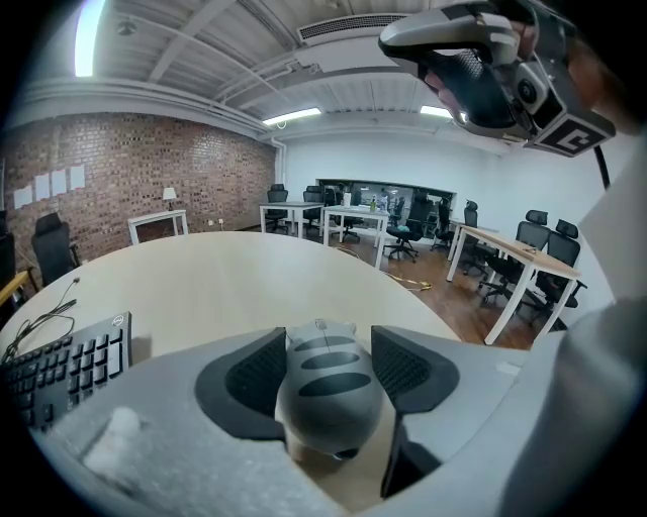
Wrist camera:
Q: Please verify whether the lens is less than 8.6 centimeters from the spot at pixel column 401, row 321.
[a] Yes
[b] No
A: [b]
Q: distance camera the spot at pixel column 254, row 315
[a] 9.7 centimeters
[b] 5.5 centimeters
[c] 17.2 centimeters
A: [c]
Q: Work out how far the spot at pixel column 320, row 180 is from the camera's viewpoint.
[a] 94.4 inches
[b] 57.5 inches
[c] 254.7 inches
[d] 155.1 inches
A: [d]
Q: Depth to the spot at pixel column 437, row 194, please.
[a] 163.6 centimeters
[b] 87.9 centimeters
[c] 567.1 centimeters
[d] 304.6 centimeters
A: [d]
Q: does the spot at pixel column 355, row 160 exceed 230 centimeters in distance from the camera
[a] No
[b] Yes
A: [b]
